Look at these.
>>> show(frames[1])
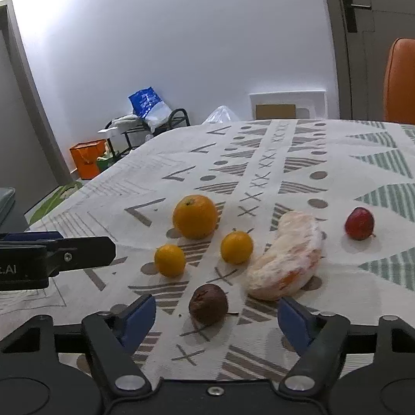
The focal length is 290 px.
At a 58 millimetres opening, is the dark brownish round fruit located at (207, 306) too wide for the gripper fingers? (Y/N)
N.
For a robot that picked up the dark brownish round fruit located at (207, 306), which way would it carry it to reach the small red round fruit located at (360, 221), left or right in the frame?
Right.
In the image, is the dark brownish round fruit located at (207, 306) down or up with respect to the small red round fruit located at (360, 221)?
Down.
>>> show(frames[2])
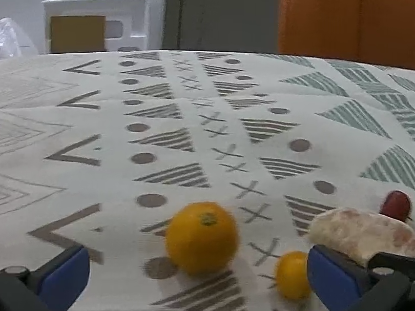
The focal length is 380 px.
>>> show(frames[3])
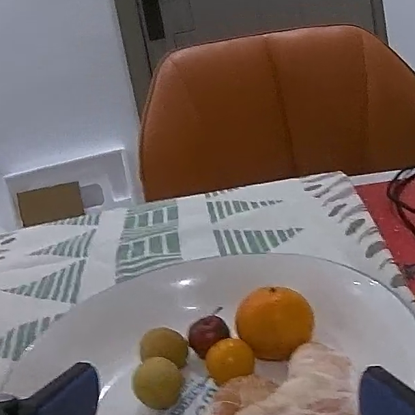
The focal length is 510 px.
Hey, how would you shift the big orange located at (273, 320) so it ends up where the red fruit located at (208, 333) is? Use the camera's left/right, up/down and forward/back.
Left 34 millimetres / down 9 millimetres / forward 16 millimetres.
